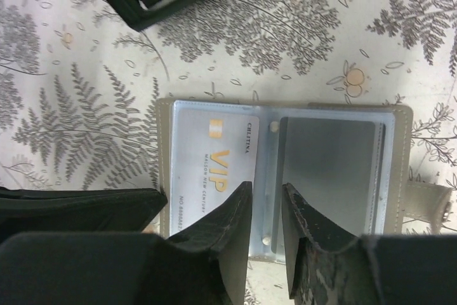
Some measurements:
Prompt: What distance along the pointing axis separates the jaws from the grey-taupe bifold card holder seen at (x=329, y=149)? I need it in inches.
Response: approximately 1.0 inches

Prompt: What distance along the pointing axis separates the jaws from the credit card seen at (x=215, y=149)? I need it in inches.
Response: approximately 1.4 inches

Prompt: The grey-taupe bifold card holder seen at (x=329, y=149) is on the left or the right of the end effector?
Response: right

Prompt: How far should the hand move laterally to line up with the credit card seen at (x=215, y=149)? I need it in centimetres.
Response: 3.3 centimetres to the left

